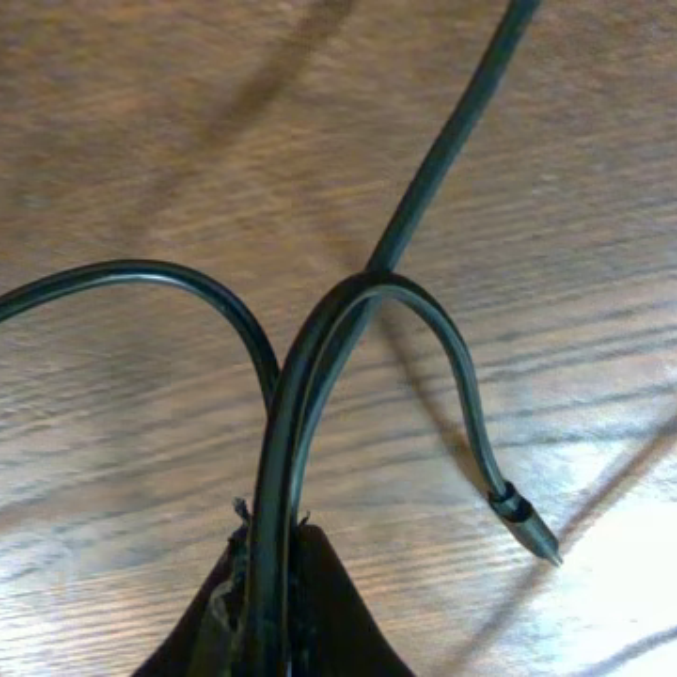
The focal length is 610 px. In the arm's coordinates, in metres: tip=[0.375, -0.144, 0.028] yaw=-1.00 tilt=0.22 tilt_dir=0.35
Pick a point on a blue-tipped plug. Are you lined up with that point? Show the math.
Blue-tipped plug: pixel (510, 506)
Going straight down, the gripper lands at: (280, 454)
Error right in the picture ~ 0.051 m
Error up in the picture ~ -0.013 m
Picture right, in the arm's axes = (cos(yaw), sin(yaw)) = (cos(-1.00), sin(-1.00)) = (0.540, -0.841)
Picture up, in the arm's axes = (-sin(yaw), cos(yaw)) = (0.841, 0.540)
Move = error right * picture right + error up * picture up = 0.051 * (0.540, -0.841) + (-0.013) * (0.841, 0.540) = (0.017, -0.050) m
New position = tip + move = (0.375, -0.144) + (0.017, -0.050) = (0.392, -0.194) m
Length of the move = sqrt(0.017**2 + (-0.050)**2) = 0.053 m
Lined up (within 0.02 m)? 0.053 >= 0.02, so no
